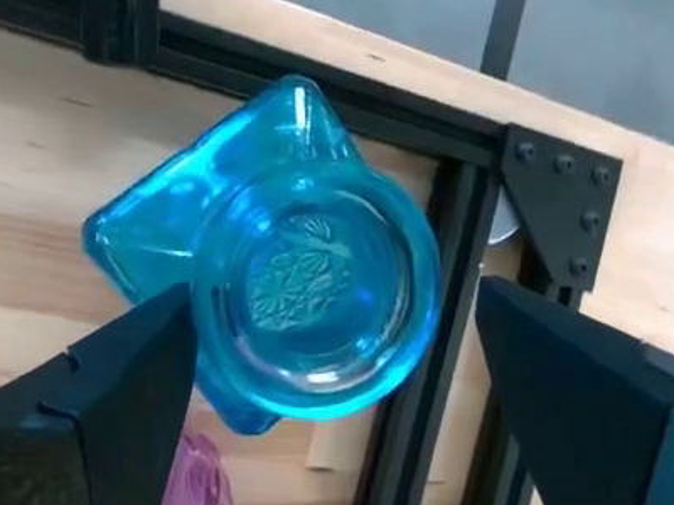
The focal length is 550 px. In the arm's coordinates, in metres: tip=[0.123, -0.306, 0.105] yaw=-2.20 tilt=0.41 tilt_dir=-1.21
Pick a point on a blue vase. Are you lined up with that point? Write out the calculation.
Blue vase: pixel (304, 249)
Spot straight below the gripper: (340, 302)
Offset right in the image ≈ -0.008 m
Offset up in the image ≈ 0.011 m
Image right, in the arm's axes = (cos(yaw), sin(yaw)) = (cos(-2.20), sin(-2.20)) = (-0.589, -0.808)
Image up, in the arm's axes = (-sin(yaw), cos(yaw)) = (0.808, -0.589)
Move = offset right · image right + offset up · image up = -0.008 · (-0.589, -0.808) + 0.011 · (0.808, -0.589) = (0.014, 0.000) m
New position = tip + move = (0.123, -0.306) + (0.014, 0.000) = (0.137, -0.306) m
Distance to move = √(0.014² + 0.000²) = 0.014 m
Lined up (within 0.02 m)? 0.014 < 0.02, so yes
